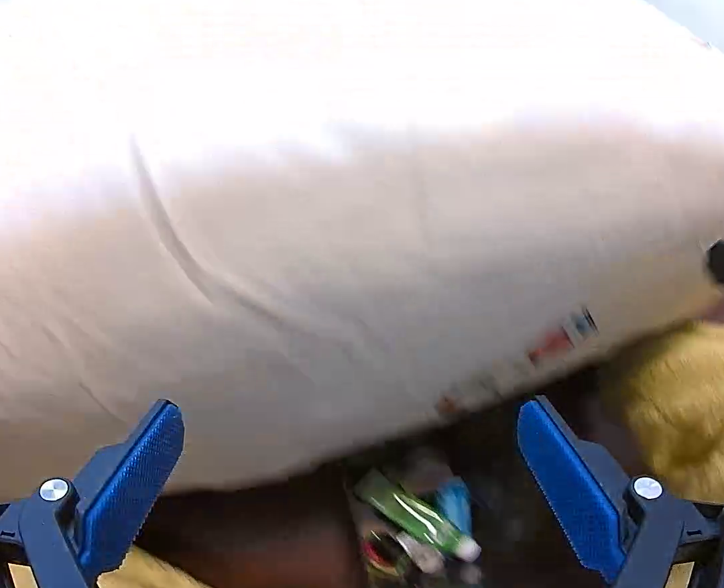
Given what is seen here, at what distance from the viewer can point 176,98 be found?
135 millimetres

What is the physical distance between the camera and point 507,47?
184 mm

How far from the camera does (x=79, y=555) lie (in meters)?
0.050

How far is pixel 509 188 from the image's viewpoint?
0.148 metres

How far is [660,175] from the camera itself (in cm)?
17.3

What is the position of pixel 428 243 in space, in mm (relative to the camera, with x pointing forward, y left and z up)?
(145, -24, 18)

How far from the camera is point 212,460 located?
19.4 cm

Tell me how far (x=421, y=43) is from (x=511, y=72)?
0.149 feet

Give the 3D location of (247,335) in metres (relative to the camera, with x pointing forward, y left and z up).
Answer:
(0.139, 0.040, -0.014)

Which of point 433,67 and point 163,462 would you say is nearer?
point 163,462

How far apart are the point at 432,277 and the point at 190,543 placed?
0.452m

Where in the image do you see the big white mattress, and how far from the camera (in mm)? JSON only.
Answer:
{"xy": [285, 176], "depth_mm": 130}

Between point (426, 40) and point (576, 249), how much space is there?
125 millimetres

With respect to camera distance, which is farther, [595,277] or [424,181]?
[595,277]

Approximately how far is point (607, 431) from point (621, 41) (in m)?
0.490

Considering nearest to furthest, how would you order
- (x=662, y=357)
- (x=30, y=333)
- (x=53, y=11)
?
(x=30, y=333)
(x=53, y=11)
(x=662, y=357)

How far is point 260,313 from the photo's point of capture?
13.6 cm

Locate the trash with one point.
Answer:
(419, 517)

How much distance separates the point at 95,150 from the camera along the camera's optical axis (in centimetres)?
12.1
